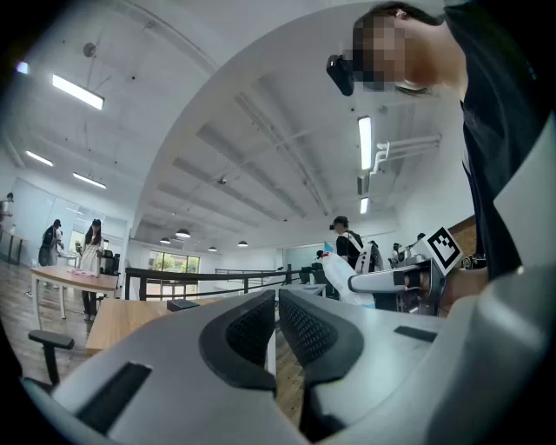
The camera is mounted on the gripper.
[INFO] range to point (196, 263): 714 cm
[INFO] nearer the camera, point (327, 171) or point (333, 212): point (327, 171)
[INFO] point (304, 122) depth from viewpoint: 215 cm
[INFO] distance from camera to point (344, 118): 195 cm
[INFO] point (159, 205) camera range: 455 cm
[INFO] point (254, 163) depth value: 337 cm
